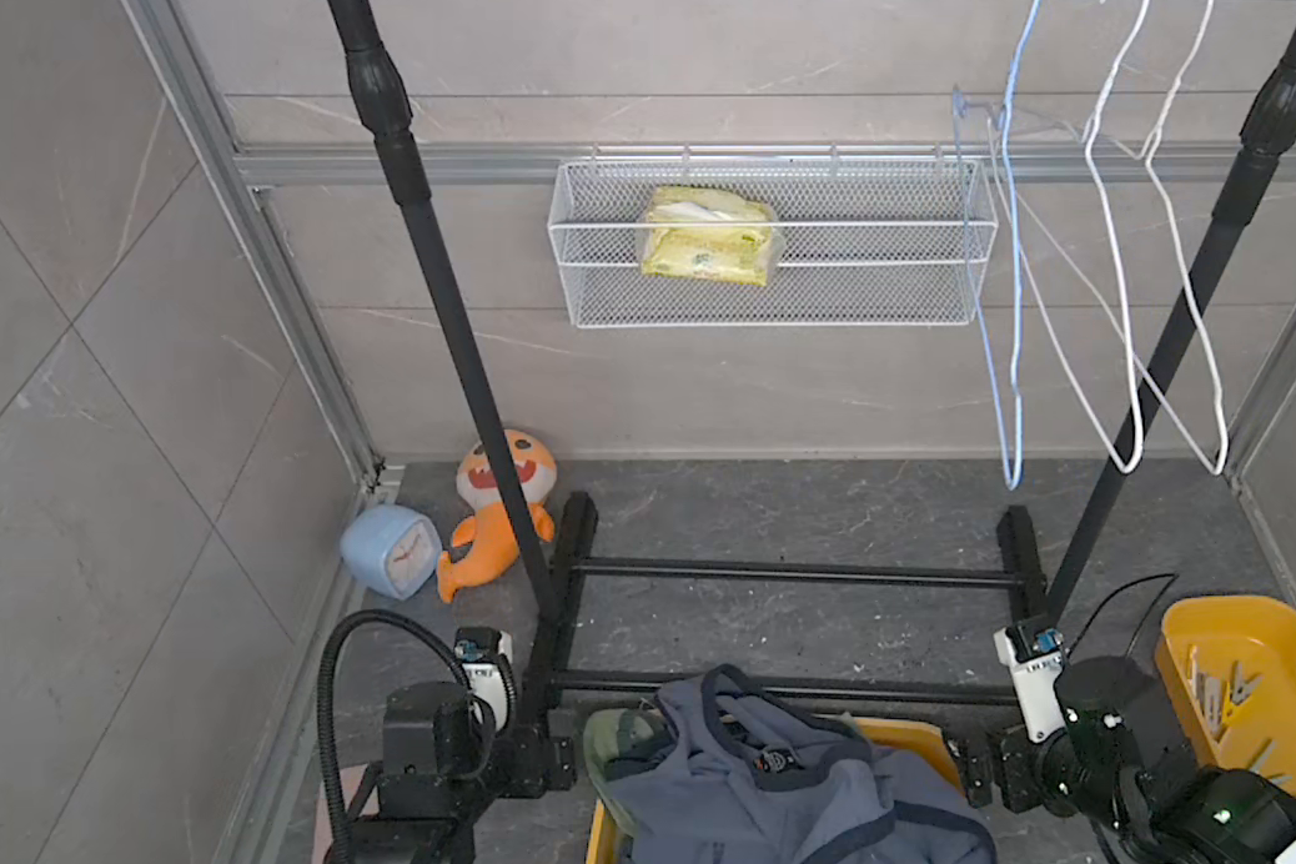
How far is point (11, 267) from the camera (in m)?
0.690
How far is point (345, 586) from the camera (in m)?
1.133
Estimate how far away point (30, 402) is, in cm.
69.8
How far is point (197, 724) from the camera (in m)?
0.903
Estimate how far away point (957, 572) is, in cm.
112.9
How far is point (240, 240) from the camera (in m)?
0.977
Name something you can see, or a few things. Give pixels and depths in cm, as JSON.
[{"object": "white wire mesh basket", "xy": [666, 244], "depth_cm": 88.2}, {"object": "yellow tissue pack", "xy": [692, 231], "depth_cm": 87.9}]
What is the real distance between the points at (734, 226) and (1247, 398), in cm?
74.5
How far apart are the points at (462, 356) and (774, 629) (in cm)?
48.3
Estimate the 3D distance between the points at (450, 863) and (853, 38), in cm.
78.7
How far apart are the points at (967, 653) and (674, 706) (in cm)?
35.8
